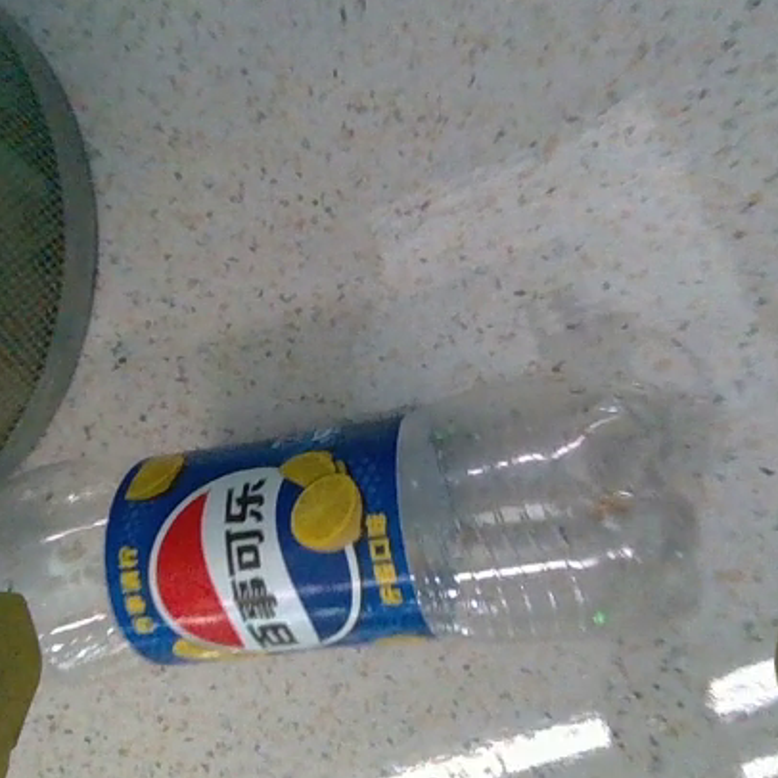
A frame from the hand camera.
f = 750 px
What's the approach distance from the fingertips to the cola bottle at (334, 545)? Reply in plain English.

Close to 2.5 inches.

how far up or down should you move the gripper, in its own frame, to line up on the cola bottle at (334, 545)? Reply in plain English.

Move 1.6 inches down.

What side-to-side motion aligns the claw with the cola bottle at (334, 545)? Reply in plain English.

Just about 0.6 inches to the left.

